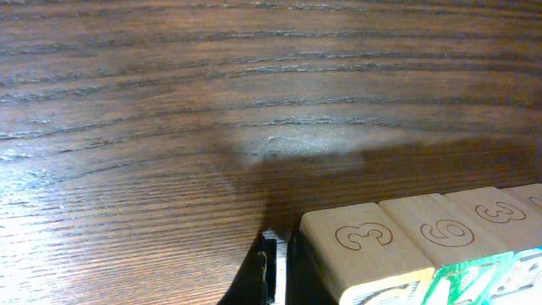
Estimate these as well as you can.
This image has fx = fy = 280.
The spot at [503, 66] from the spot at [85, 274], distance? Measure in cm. Around 15 cm.
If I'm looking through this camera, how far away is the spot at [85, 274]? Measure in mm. Around 84 mm.
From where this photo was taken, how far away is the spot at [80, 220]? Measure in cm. Around 7 cm.
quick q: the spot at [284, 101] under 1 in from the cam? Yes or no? No.
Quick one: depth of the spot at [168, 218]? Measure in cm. Around 8 cm.
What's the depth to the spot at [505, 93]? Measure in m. Around 0.09 m.
